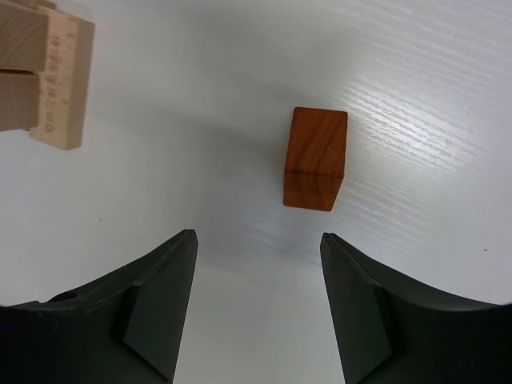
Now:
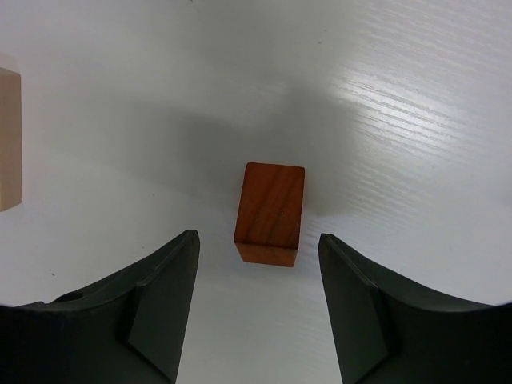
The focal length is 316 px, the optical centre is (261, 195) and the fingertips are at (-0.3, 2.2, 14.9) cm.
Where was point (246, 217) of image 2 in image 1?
[295, 150]
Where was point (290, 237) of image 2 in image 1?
[336, 167]
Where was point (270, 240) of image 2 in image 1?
[318, 170]
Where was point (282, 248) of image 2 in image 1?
[328, 178]
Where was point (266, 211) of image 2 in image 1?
[314, 146]
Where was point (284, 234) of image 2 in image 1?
[331, 165]
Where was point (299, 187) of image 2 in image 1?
[343, 127]
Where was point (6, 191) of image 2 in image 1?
[70, 131]
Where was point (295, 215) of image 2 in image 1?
[340, 150]
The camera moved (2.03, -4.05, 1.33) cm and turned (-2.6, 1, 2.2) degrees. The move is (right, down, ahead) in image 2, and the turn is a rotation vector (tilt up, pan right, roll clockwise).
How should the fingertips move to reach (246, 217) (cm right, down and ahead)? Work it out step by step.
Same point in image 1: (295, 150)
Lens distortion: small
Without the rotation = (295, 150) rotated by (2.6, -1, -2.2) degrees = (288, 134)
Shift in y = 134 - 217 = -83 px
Pixels from centre = 134 - 195 = -61 px
Depth = (focal length * move down - pixels from centre * move ahead) / shift = (316 * (-4.05) - (-61) * 1.33) / (-83) = (-1279.8 - (-81.13)) / (-83) = -1198.67 / (-83) = 14.4 cm
Right of the camera = (x - centre x) * depth / focal length = (246 - 261) * 14.4 / 316 = -0.7 cm
Down from the camera = (y - centre y) * depth / focal length = (217 - 195) * 14.4 / 316 = 1.0 cm
Offset = (right, down, depth) - fingertips = (-0.7, 1.0, 14.4) - (-0.3, 2.2, 14.9) = (-0.4, -1.2, -0.5) cm
If I closed now, would that point be between the fingertips? maybe
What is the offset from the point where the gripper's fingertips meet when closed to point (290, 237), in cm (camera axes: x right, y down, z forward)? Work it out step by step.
Same point in image 1: (336, 167)
Lens distortion: small
Without the rotation = (336, 167) rotated by (2.6, -1, -2.2) degrees = (329, 150)
Shift in y = 150 - 237 = -87 px
Pixels from centre = 150 - 195 = -45 px
Depth = (focal length * move down - pixels from centre * move ahead) / shift = (316 * (-4.05) - (-45) * 1.33) / (-87) = (-1279.8 - (-59.85)) / (-87) = -1219.95 / (-87) = 14.0 cm
Right of the camera = (x - centre x) * depth / focal length = (290 - 261) * 14.0 / 316 = 1.3 cm
Down from the camera = (y - centre y) * depth / focal length = (237 - 195) * 14.0 / 316 = 1.9 cm
Offset = (right, down, depth) - fingertips = (1.3, 1.9, 14.0) - (-0.3, 2.2, 14.9) = (1.6, -0.3, -0.9) cm
If I closed now, would that point be between the fingertips? yes
